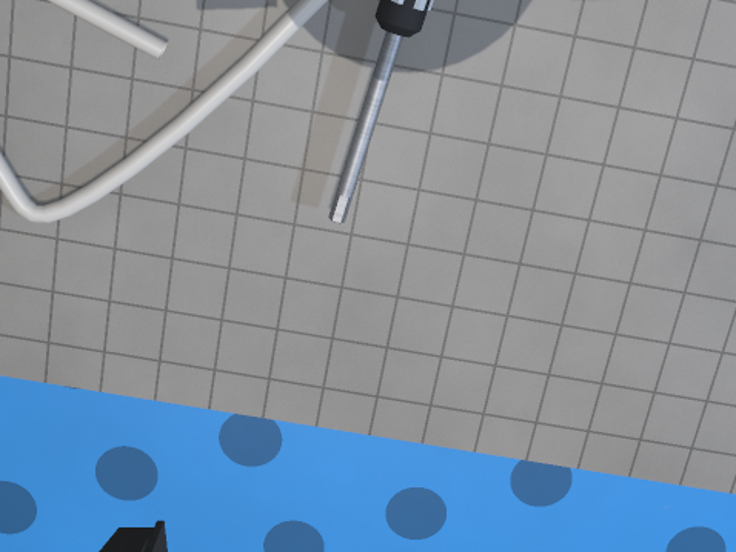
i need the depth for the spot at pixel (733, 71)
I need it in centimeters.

Around 37 centimeters.

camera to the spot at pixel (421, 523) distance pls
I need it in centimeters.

Close to 44 centimeters.

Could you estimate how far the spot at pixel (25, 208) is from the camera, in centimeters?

I'd estimate 38 centimeters.

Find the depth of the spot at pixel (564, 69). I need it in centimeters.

I'd estimate 37 centimeters.

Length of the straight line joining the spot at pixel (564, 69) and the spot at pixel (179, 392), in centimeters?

~19 centimeters

